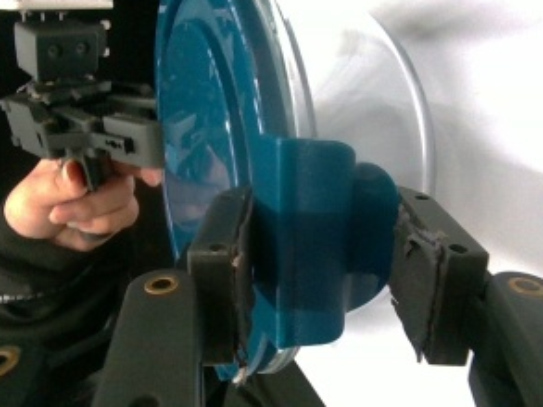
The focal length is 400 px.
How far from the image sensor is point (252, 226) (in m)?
0.094

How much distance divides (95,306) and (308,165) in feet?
1.137

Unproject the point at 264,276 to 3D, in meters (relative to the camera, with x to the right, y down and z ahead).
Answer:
(-0.002, 0.017, 0.095)

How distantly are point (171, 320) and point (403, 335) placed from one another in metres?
0.118

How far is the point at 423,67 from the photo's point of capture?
0.171 meters

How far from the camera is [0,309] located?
335mm

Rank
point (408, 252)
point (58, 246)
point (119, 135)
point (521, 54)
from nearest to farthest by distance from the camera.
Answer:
point (408, 252)
point (521, 54)
point (119, 135)
point (58, 246)

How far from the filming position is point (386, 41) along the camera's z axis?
0.624 feet

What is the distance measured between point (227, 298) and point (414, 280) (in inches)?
1.52

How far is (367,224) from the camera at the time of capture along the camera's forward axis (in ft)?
0.313

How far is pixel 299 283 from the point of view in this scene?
0.295 feet

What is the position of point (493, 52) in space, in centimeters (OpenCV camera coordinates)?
(8.0, -5.5, 14.3)

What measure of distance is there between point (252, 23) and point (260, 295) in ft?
0.217

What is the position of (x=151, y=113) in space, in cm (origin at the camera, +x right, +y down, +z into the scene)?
(-7.7, -5.8, 26.0)

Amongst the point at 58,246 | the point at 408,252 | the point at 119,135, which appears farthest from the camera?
the point at 58,246

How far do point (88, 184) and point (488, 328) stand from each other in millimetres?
249

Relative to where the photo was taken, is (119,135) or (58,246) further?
(58,246)

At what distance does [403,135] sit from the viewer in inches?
6.76

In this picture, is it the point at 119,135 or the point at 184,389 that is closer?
the point at 184,389

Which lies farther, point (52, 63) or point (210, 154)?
point (52, 63)

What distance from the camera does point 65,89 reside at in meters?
0.250

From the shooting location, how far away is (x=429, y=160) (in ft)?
0.516

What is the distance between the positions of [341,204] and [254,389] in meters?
0.288
